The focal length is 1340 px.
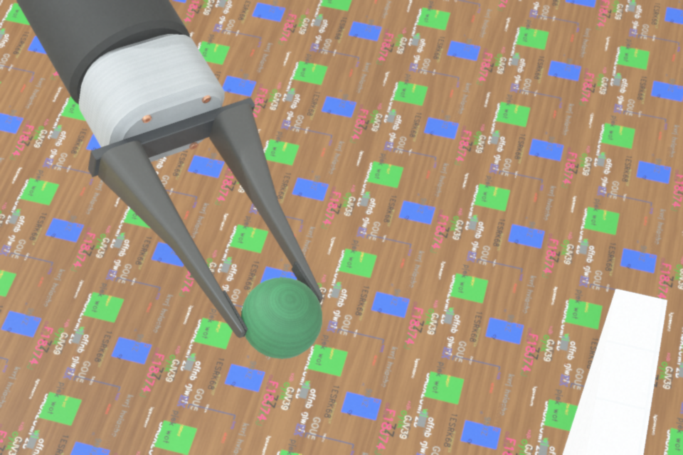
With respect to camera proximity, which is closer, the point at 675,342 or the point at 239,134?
the point at 239,134

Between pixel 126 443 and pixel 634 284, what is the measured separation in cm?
71.9

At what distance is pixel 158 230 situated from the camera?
662mm

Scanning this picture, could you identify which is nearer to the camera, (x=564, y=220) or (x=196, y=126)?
(x=196, y=126)

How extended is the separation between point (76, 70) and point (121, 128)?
4.3 cm

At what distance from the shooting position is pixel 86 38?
67.9 centimetres

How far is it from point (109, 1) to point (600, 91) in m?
1.45

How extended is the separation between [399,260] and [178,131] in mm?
1194

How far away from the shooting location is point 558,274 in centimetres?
185.0

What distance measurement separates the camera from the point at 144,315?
5.955 ft

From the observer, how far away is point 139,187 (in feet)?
2.16

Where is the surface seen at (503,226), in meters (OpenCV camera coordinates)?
(0.229, -0.002, 1.895)

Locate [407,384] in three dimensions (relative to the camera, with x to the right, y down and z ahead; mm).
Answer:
(86, 207, 1755)

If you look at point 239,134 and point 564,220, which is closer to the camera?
point 239,134

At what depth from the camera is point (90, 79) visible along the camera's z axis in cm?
67.7

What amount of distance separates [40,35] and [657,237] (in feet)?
4.36

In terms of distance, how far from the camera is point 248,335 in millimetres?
643

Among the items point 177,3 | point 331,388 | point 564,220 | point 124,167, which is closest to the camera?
point 124,167

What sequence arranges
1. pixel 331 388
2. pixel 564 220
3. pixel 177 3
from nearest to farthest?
1. pixel 331 388
2. pixel 564 220
3. pixel 177 3

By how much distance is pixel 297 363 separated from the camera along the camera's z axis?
177.3cm

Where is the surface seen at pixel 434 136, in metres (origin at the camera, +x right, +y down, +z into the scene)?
(0.138, -0.135, 1.985)

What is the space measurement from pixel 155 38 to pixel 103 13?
0.03m

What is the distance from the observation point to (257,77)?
80.74 inches
